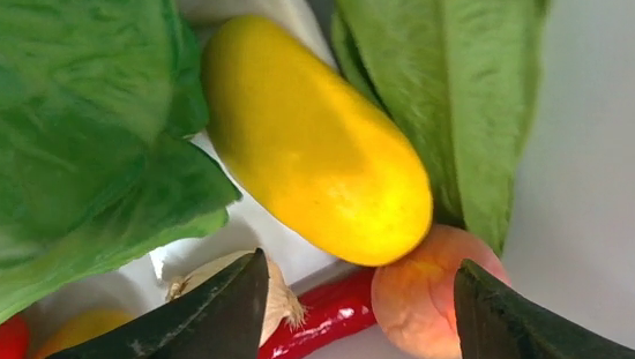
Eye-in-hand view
[request] Please compare pixel (221, 15) and the big green leaf at (22, 107) and say which is nearer to the camera.
a) pixel (221, 15)
b) the big green leaf at (22, 107)
[reply] b
[request] I want to know how far the yellow fruit at (316, 142) is from the camera.
a) 24cm
b) 17cm
c) 34cm
d) 48cm
[reply] b
[request] Find how much deeper pixel (506, 95) is than pixel (4, 307) in this image. A rough figure will do.
[reply] 4cm
[request] I'm wondering how far the big green leaf at (22, 107) is from the yellow fruit at (316, 142).
a) 9cm
b) 5cm
[reply] a
[request] Pick the nearer of pixel (415, 283) and pixel (491, 51).
a) pixel (415, 283)
b) pixel (491, 51)
[reply] b
[request] what is distance of pixel (418, 289) to the camera
a) 38cm
b) 21cm
[reply] b
[request] depth from camera for pixel (540, 112)
a) 14cm
b) 30cm
c) 20cm
d) 10cm
[reply] c
[request] Pixel (491, 51) from pixel (415, 283), distance?
a) 7cm
b) 10cm
c) 15cm
d) 5cm
[reply] b
